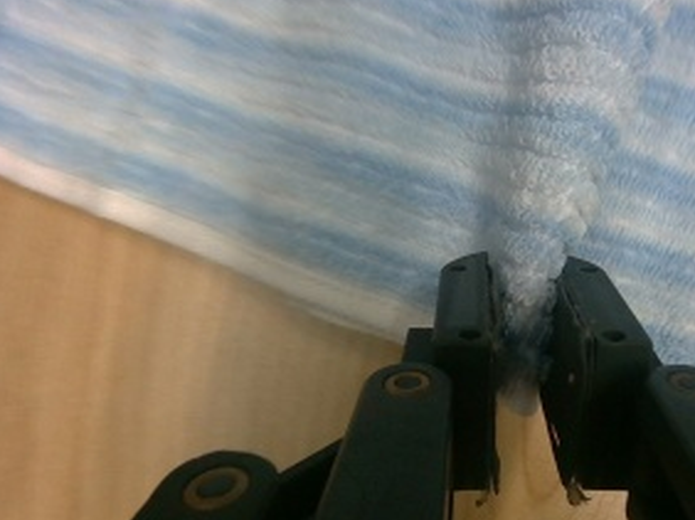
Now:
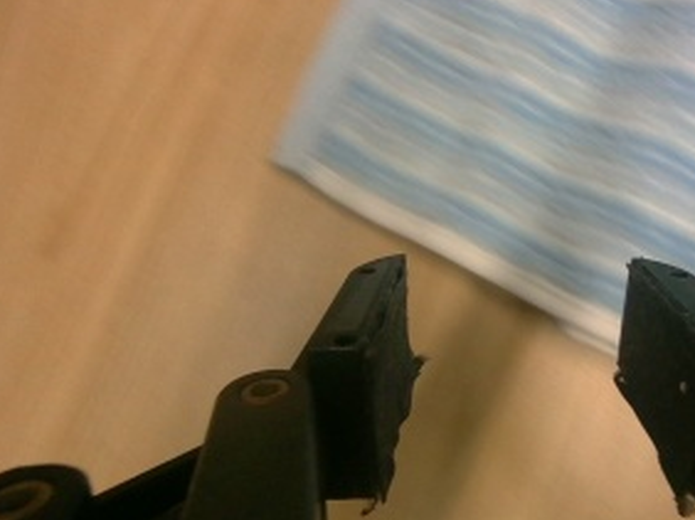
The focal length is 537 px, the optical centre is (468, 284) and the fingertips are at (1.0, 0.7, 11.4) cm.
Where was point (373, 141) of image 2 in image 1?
[32, 100]
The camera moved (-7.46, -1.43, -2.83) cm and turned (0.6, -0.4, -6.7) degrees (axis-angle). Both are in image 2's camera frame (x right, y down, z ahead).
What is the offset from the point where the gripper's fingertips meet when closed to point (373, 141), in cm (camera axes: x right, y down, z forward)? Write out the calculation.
In image 1: (32, 100)
Lens distortion: small
With the camera's turn undone = (32, 100) rotated by (-0.6, 0.4, 6.7) degrees = (64, 58)
Shift in x = 64 - 373 = -309 px
Pixels from centre = 64 - 468 = -404 px
Depth = (focal length * move right - pixels from centre * move ahead) / shift = (537 * (-7.46) - (-404) * (-2.83)) / (-309) = (-4006.02 - 1143.32) / (-309) = -5149.34 / (-309) = 16.7 cm
Right of the camera = (x - centre x) * depth / focal length = (373 - 468) * 16.7 / 537 = -3.0 cm
Down from the camera = (y - centre y) * depth / focal length = (141 - 284) * 16.7 / 537 = -4.4 cm
From the fingertips = (right, down, depth) - fingertips = (-3.0, -4.4, 16.7) - (1.0, 0.7, 11.4) = (-4.0, -5.1, 5.3) cm
Between the fingers? no
